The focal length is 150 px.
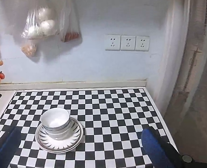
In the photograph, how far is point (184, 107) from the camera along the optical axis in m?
0.66

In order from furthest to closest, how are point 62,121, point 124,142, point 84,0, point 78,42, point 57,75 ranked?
1. point 57,75
2. point 78,42
3. point 84,0
4. point 124,142
5. point 62,121

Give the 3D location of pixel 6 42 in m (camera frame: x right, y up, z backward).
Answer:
(-0.554, 0.249, -0.683)

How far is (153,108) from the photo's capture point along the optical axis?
75.6cm

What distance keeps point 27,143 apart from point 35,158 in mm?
92

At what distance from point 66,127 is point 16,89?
57.2 centimetres

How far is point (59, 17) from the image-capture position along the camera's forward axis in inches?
23.81

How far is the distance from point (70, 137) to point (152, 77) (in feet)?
2.01

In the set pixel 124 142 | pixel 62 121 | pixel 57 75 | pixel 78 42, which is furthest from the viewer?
pixel 57 75

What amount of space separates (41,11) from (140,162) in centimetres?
74.5

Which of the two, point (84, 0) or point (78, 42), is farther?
point (78, 42)

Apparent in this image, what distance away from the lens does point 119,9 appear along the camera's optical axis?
675mm

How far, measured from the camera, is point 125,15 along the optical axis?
69.3 cm

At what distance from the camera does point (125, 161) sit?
486 mm

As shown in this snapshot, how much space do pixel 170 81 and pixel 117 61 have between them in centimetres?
32.2

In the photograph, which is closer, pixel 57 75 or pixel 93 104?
pixel 93 104

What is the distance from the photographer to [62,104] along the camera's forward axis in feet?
2.48

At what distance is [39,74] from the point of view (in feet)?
2.71

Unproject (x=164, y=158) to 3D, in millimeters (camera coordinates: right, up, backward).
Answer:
(42, -48, -80)

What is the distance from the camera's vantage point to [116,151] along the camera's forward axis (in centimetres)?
52.8

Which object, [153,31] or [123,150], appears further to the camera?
[153,31]

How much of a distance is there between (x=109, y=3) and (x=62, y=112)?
1.823 ft

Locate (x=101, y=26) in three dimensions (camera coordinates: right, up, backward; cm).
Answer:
(-0.6, 29.5, -71.6)
